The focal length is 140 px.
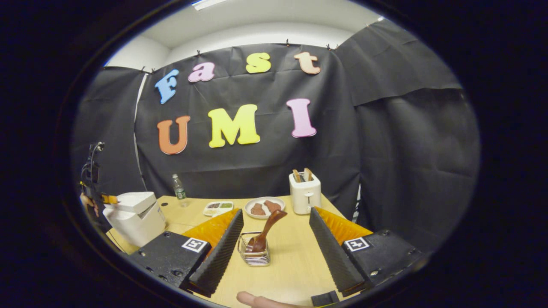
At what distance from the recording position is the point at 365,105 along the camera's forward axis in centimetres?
72.4

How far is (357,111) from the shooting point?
2.722 feet

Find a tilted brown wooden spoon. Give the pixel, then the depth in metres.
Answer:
(266, 231), 0.298 metres

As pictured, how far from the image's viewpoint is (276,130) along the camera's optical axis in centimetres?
88.6

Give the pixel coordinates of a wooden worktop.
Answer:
[291,256]

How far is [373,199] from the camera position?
0.740m

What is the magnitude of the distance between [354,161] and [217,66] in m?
1.372

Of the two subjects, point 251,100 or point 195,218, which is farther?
point 251,100

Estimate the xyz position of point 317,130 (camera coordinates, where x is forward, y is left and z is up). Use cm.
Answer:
(90.2, -30.4, 21.0)

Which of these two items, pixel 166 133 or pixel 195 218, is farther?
pixel 166 133

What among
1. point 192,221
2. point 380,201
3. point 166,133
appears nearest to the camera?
point 192,221

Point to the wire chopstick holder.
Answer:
(254, 256)

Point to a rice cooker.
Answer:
(135, 216)

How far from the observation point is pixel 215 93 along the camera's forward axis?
83.4 cm

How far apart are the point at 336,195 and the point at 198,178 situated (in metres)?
1.066

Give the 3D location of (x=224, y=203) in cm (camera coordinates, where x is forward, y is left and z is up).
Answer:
(70.5, 29.0, -30.6)

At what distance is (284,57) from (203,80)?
68.3 cm

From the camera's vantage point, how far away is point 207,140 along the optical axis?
2.835ft

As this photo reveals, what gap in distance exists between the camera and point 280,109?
87.4 centimetres

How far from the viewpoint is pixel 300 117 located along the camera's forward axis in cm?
87.5

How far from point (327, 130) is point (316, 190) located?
566mm
